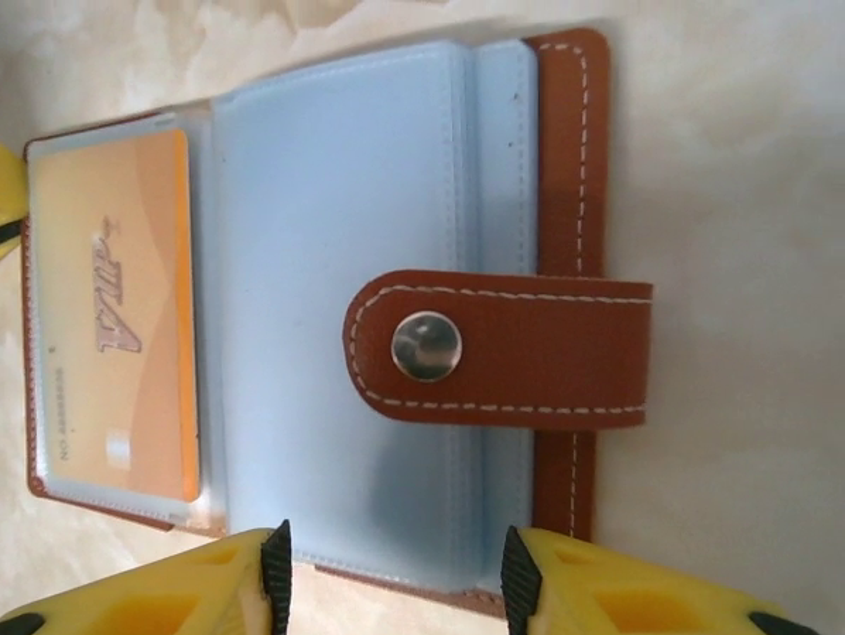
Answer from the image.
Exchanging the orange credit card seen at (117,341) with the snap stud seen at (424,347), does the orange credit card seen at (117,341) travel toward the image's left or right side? Right.
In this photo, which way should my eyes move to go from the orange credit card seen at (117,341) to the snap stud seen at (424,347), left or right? Right.
